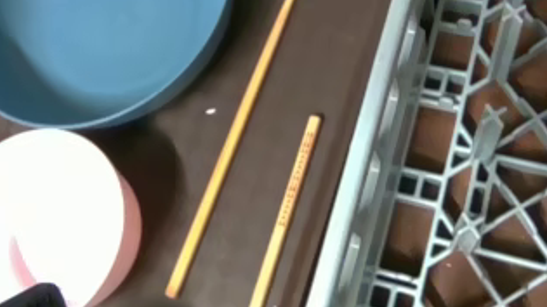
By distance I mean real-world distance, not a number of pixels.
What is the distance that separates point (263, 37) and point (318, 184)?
4.48 inches

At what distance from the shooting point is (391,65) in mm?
262

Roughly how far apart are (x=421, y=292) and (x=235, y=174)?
0.138 meters

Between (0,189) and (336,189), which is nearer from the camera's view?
(336,189)

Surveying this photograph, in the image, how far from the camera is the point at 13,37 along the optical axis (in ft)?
1.410

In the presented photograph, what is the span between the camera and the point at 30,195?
39.0 cm

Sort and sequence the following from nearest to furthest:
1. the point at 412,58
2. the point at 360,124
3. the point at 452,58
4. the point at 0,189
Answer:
the point at 360,124, the point at 412,58, the point at 452,58, the point at 0,189

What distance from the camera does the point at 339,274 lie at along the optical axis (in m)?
0.247

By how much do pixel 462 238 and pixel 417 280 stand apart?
0.034m

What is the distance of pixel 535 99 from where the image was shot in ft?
1.073

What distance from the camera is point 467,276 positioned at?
1.025ft

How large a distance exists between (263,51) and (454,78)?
0.431ft

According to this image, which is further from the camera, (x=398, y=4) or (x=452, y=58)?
(x=452, y=58)

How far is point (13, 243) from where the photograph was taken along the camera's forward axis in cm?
39.6

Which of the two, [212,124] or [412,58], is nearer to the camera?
[412,58]

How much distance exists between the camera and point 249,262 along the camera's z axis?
0.352 m

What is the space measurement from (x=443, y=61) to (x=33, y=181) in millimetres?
275

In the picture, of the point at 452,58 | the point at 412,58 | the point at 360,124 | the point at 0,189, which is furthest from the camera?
the point at 0,189

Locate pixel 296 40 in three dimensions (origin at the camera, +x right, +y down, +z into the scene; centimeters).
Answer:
(1.6, -7.8, 38.5)

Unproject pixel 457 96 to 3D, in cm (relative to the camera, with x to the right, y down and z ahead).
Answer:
(11.3, -3.5, 33.6)

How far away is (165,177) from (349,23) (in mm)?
161

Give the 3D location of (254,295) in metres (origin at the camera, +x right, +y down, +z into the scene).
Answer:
(-0.010, 0.085, 0.344)

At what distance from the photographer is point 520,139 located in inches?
12.60
